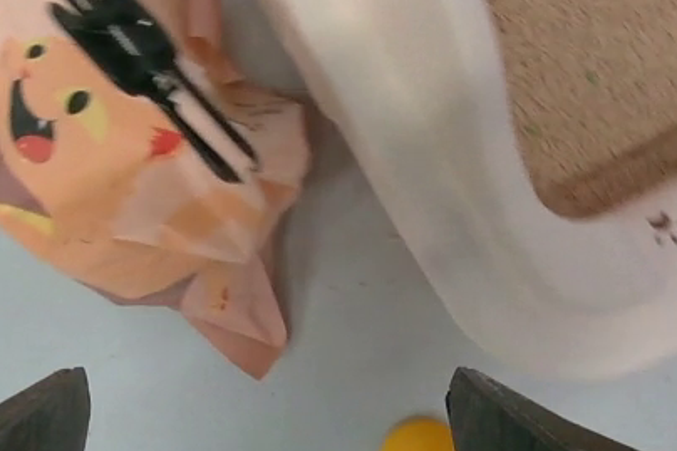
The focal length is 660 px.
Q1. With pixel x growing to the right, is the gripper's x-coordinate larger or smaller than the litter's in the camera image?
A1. smaller

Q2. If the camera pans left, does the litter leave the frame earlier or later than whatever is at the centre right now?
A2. earlier

